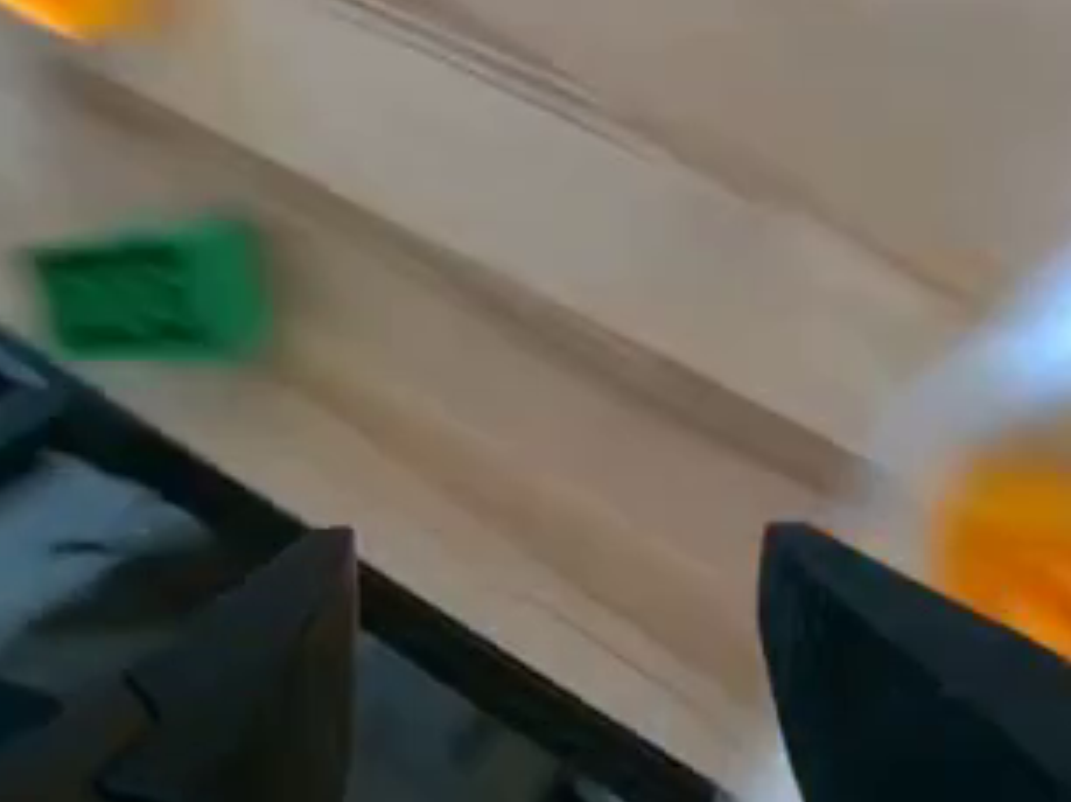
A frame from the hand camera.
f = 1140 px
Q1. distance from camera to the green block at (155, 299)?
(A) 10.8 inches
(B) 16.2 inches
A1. A

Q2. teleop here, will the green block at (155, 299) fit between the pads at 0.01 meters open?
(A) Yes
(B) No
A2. B

